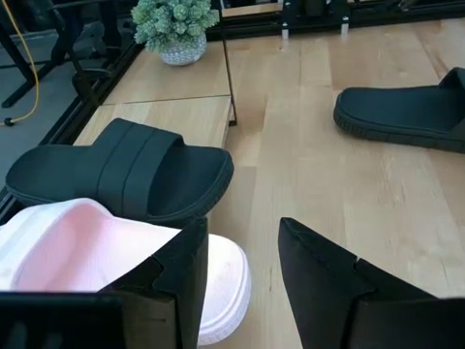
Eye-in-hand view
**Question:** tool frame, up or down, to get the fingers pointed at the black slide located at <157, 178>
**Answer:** Down.

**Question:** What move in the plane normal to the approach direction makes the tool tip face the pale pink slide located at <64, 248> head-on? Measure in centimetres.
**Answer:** 12.6 centimeters left / 7.6 centimeters down.

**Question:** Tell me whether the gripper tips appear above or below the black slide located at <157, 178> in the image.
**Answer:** Below.

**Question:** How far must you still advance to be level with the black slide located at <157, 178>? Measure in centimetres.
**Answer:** 15.6 centimeters.

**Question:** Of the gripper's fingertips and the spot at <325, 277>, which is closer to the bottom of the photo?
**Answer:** The spot at <325, 277>.

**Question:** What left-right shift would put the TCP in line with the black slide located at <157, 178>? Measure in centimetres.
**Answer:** 6.1 centimeters left.

